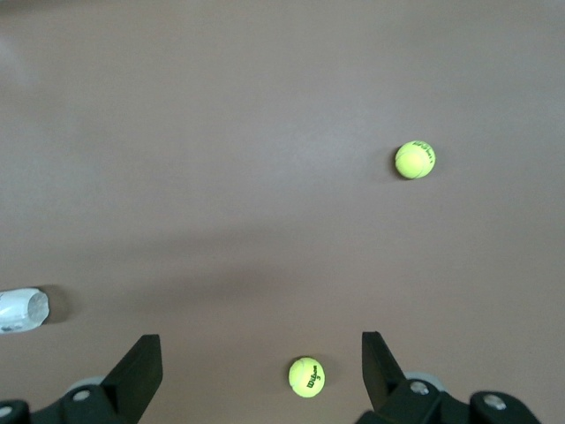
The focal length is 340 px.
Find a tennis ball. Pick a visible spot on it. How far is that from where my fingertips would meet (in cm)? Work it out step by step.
Where the fingertips would meet: at (262, 337), depth: about 16.4 cm
Tennis ball: at (306, 377), depth: about 62.8 cm
Forward = object depth - fingertip depth = 62.8 - 16.4 = 46.4 cm
Right of the fingertips: about 5.2 cm
Down from the fingertips: about 24.3 cm
Distance = sqrt(forward^2 + right^2 + down^2) = sqrt(46.4^2 + 5.2^2 + 24.3^2) = 52.6 cm
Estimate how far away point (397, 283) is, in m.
0.673
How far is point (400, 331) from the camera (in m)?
0.683
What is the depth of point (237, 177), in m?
0.641
